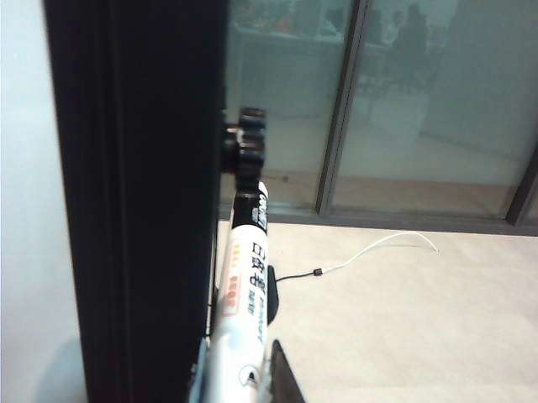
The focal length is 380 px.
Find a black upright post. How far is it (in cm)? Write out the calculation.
Position in the image: (144, 211)
Opposite edges: (65, 201), (218, 201)
Size in the image = 218 − 65 = 153 px
Physical size ≈ 3.6 cm
Distance = focal length × physical size / size in the image = 380 × 3.6 / 153 = 8.9 cm
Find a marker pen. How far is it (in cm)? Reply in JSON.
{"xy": [248, 278], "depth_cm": 12.0}
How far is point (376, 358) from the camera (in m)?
1.170
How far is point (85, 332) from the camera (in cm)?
10.7
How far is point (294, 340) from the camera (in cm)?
119.5
